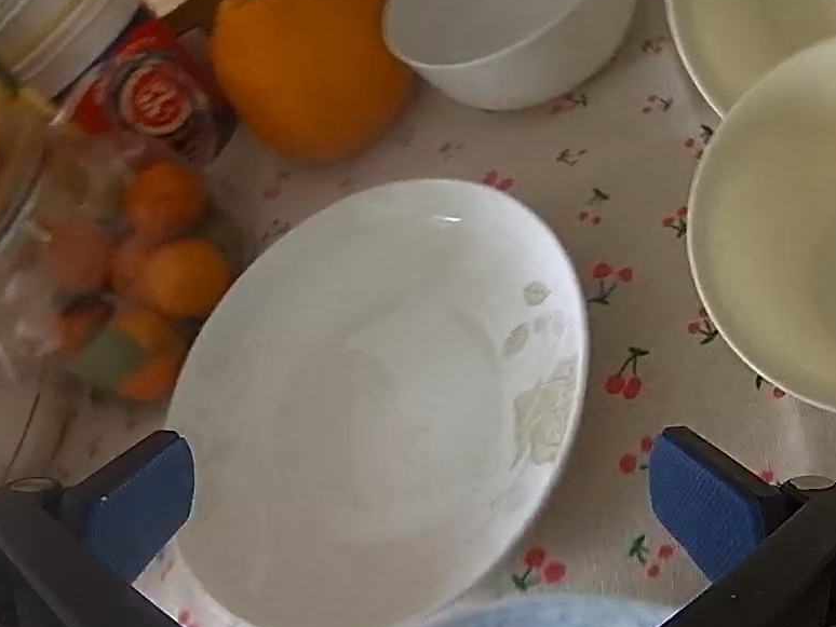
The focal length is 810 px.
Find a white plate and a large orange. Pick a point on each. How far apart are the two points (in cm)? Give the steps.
White plate: at (375, 405), depth ≈ 29.8 cm
Large orange: at (309, 73), depth ≈ 34.4 cm
Gap across the image ≈ 13.8 cm
Depth gap = 34.4 - 29.8 = 4.6 cm
Distance = √(gap across the image² + depth gap²) = √(13.8² + 4.6²) = 14.5 cm
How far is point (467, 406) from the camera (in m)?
0.276
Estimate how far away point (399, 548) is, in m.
0.258
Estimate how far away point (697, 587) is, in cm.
20.0
